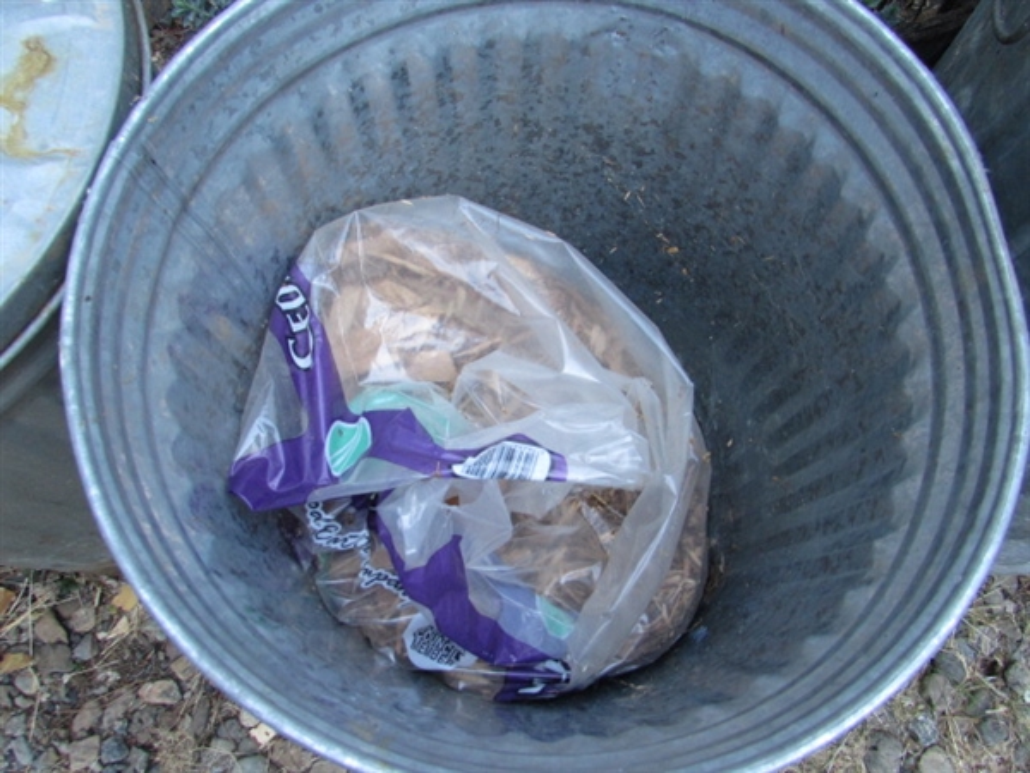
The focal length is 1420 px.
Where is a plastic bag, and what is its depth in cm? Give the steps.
Location: (478, 450)
Opposite edges: (316, 234), (639, 663)
Apparent span = √((639 - 316)² + (663 - 234)²) = 537 px
True span ≈ 39.0 cm
Distance from the camera = focal length · true span / apparent span = 1420 · 39.0 / 537 = 103.1 cm
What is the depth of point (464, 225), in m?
1.07
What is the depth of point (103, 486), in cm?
81.3
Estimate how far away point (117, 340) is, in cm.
85.9
